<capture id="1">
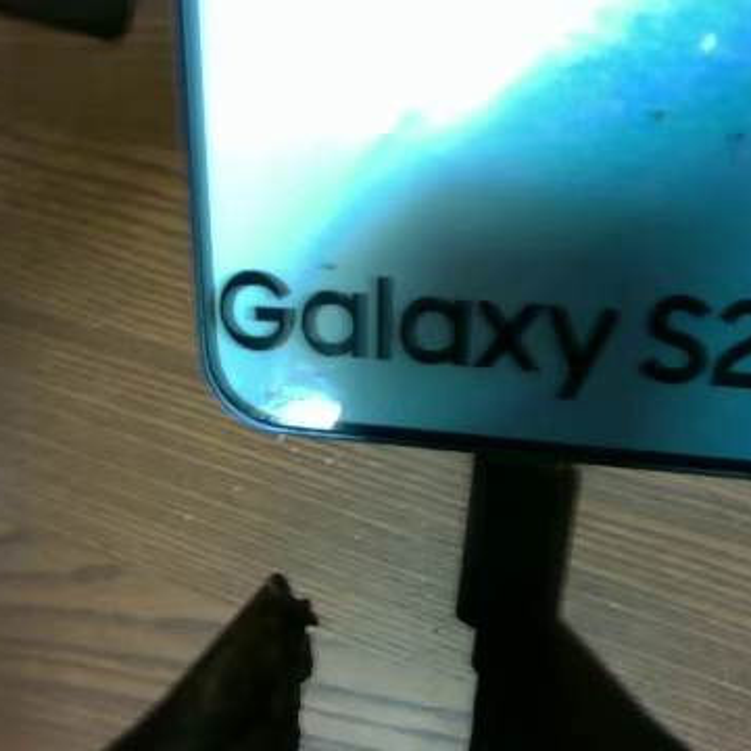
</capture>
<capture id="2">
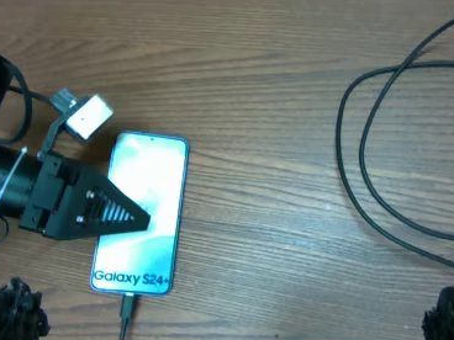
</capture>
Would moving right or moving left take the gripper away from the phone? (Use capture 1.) Left
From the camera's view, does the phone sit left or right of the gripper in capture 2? Left
